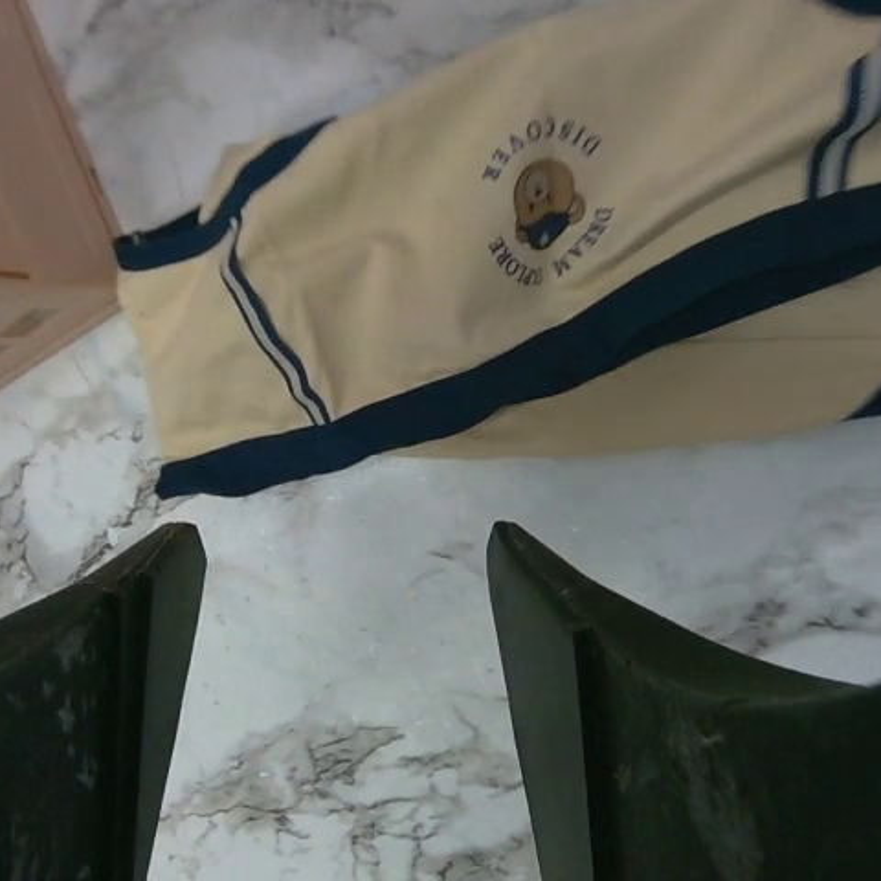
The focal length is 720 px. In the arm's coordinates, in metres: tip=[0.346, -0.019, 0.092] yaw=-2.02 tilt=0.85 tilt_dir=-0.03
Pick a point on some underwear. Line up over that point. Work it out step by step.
Underwear: at (646, 224)
Going straight down, the gripper lands at: (461, 484)
Offset right in the picture ≈ 0.053 m
Offset up in the picture ≈ 0.068 m
Picture right, in the arm's axes = (cos(yaw), sin(yaw)) = (cos(-2.02), sin(-2.02)) = (-0.434, -0.901)
Picture up, in the arm's axes = (-sin(yaw), cos(yaw)) = (0.901, -0.434)
Move = offset right * picture right + offset up * picture up = 0.053 * (-0.434, -0.901) + 0.068 * (0.901, -0.434) = (0.038, -0.077) m
Goal = tip + move = (0.346, -0.019) + (0.038, -0.077) = (0.384, -0.096) m
Distance to move = sqrt(0.038^2 + (-0.077)^2) = 0.086 m
Lined up before the move (within 0.02 m)? 0.086 >= 0.02, so no
